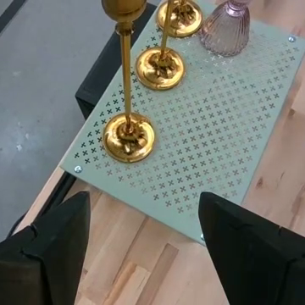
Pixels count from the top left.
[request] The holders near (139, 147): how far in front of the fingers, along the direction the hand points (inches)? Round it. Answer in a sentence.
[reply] The fingertips would come level with the holders near (139, 147) after a forward move of 9 inches.
